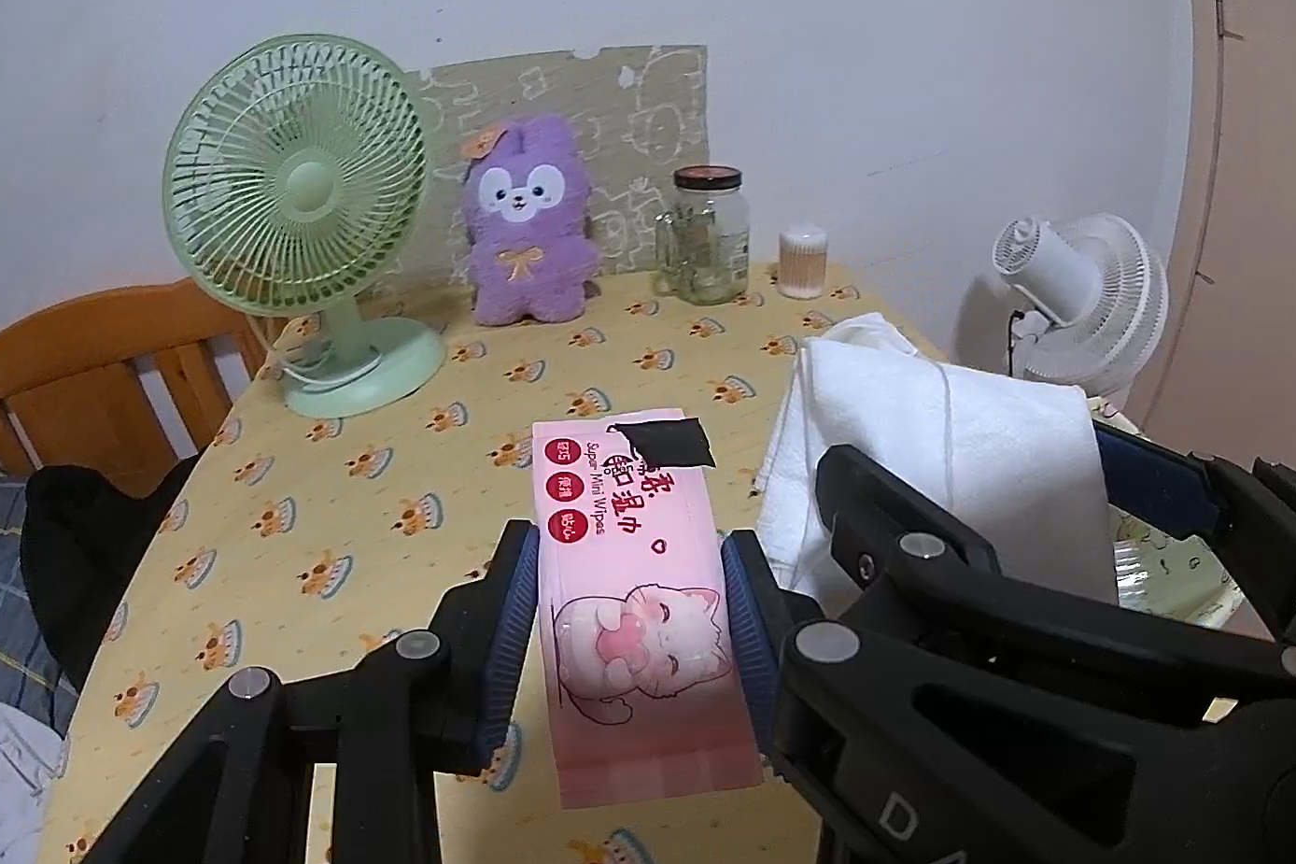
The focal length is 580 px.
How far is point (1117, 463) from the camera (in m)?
0.108
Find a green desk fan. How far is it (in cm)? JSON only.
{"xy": [295, 169], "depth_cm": 32.8}
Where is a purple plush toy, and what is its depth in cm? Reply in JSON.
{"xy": [534, 258], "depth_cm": 57.0}
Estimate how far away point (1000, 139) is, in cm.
67.2
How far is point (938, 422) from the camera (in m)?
0.111
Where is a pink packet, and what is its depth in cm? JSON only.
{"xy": [648, 717], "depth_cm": 9.7}
